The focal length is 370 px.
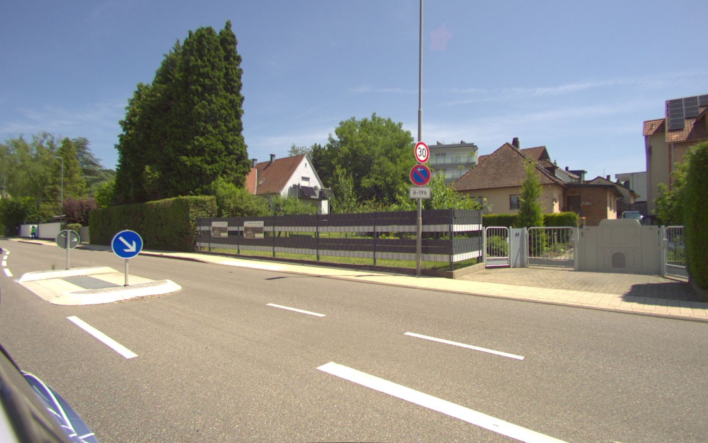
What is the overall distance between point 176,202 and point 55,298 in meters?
12.8

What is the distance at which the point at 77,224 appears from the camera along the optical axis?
36058mm

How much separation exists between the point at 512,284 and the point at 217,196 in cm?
1723

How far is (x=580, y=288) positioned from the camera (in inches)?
320

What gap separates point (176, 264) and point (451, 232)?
11.3 m

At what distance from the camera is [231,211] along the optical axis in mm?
20980

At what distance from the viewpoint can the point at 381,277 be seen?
1036 cm

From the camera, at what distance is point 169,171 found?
24492 mm

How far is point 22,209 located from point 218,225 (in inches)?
2296

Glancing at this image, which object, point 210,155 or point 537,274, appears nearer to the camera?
point 537,274

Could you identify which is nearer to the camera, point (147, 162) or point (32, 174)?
point (147, 162)

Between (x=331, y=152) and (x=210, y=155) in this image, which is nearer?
(x=210, y=155)

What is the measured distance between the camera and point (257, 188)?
137ft

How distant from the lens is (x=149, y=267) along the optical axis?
13.9 m

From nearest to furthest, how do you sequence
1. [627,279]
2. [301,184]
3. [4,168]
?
[627,279]
[301,184]
[4,168]

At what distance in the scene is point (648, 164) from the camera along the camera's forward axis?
39.3 meters

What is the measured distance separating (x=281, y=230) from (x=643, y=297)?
1107cm

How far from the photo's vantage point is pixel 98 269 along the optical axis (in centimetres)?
1348

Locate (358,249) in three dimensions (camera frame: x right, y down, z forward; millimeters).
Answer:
(309, 909, 11864)

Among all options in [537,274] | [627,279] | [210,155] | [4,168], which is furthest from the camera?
[4,168]

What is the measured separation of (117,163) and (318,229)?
24.0 meters

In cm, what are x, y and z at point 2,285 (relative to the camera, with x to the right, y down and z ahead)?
(-920, 169, 979)

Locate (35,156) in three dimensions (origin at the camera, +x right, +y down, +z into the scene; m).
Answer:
(-42.61, -8.41, 50.17)
